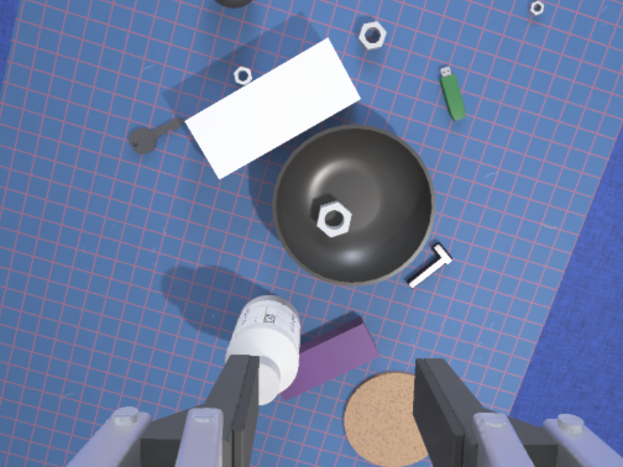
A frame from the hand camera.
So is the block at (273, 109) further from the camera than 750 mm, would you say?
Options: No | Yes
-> No
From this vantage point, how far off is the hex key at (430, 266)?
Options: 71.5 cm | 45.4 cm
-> 45.4 cm
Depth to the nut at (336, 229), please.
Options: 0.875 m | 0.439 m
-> 0.439 m
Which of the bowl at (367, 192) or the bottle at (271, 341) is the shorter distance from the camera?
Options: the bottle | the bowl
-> the bottle
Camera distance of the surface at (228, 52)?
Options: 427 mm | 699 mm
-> 427 mm
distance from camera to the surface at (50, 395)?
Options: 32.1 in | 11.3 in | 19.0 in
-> 19.0 in
